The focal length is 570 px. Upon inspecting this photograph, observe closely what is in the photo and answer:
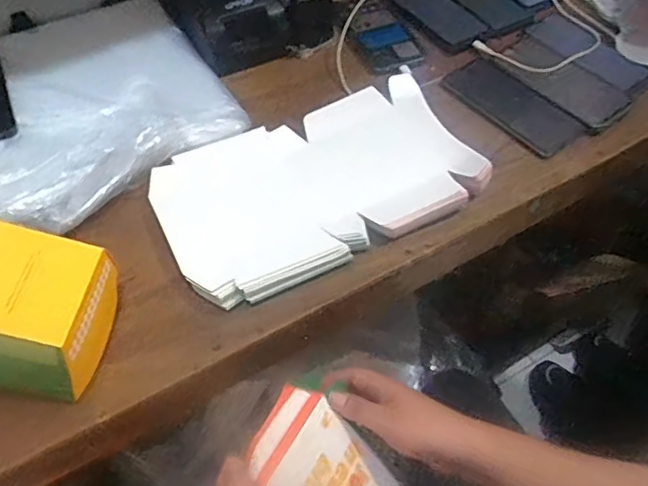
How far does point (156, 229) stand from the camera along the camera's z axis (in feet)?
1.81

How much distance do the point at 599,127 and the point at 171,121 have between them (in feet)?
1.59

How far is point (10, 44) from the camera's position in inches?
27.20

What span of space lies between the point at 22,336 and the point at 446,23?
649mm

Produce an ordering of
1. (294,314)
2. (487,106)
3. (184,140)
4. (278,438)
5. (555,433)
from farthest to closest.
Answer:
1. (555,433)
2. (487,106)
3. (184,140)
4. (294,314)
5. (278,438)

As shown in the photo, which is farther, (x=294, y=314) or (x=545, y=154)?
(x=545, y=154)

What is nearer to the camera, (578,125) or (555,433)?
(578,125)

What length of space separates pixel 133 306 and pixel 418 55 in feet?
1.55

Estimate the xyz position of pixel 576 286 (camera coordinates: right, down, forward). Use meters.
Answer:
(0.435, 0.075, 0.996)

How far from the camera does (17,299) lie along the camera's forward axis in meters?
0.41

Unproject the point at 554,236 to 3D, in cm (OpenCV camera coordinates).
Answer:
(38.4, -1.1, 96.4)

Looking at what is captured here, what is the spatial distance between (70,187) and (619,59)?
0.66 metres

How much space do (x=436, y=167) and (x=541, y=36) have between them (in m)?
0.29

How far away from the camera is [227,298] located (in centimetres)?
50.6

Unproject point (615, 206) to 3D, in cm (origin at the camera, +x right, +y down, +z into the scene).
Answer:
(45.2, -5.6, 90.0)

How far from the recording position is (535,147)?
65.2 centimetres

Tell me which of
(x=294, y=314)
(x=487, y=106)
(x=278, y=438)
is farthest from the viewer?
(x=487, y=106)

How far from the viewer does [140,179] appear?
581 millimetres

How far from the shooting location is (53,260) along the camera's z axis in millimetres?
437

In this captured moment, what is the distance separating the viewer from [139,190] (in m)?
0.58

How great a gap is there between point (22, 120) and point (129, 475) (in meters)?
0.53

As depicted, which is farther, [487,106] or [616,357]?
[616,357]

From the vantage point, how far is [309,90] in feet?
2.35
